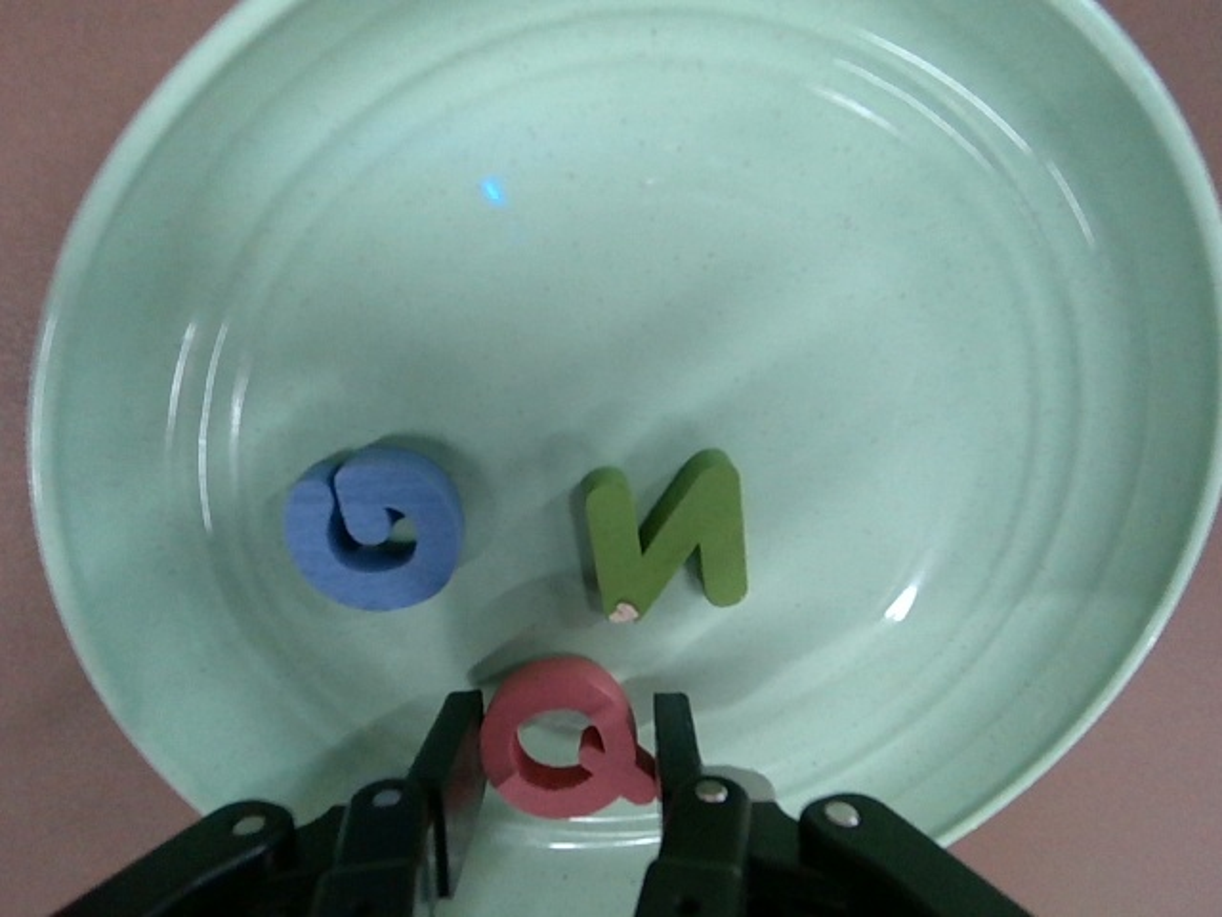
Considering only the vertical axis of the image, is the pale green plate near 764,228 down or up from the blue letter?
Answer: up
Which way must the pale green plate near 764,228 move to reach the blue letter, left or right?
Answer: left
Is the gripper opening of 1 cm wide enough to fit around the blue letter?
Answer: no
